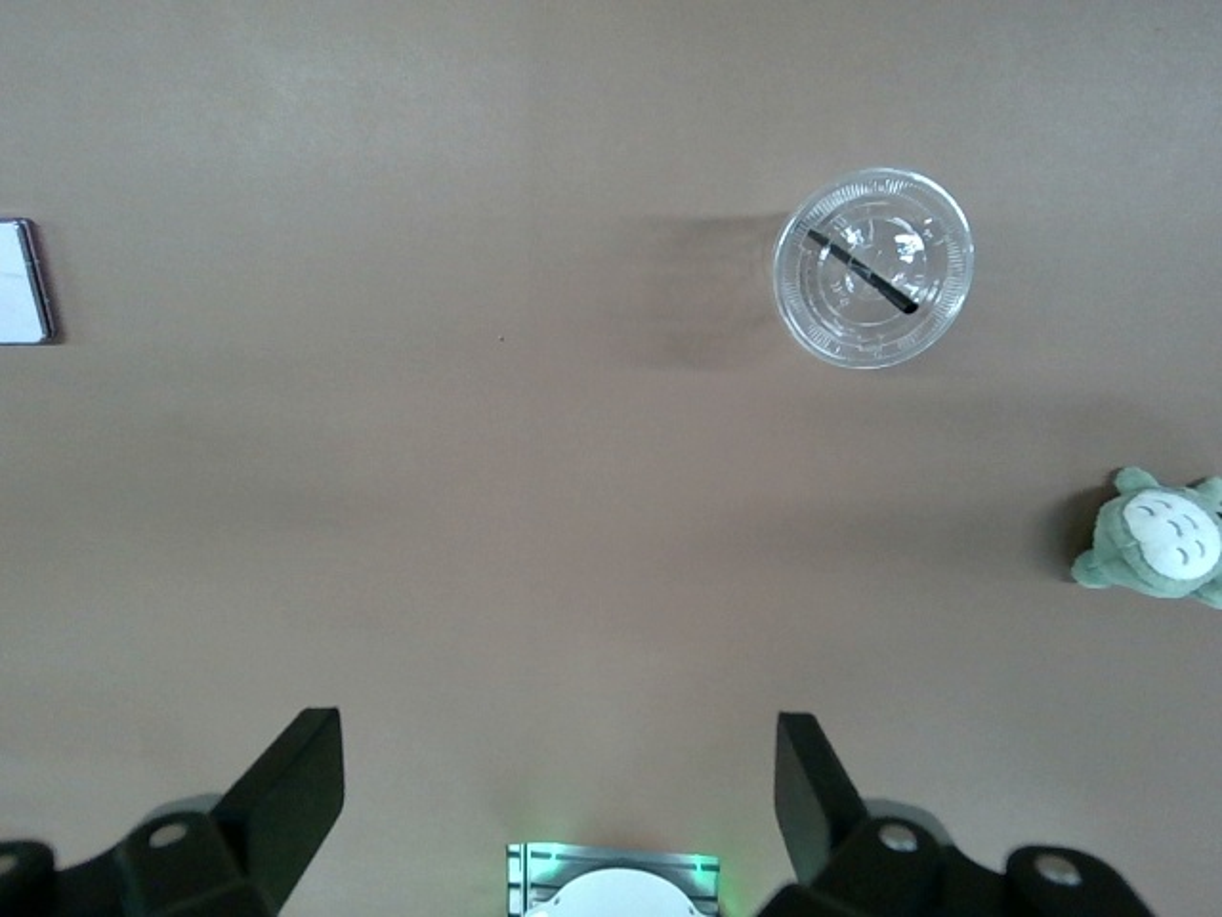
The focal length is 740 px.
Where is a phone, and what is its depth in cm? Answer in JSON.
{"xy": [20, 281], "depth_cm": 51.8}
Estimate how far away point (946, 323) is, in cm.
37.2
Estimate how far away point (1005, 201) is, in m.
0.484
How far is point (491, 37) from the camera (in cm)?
46.8
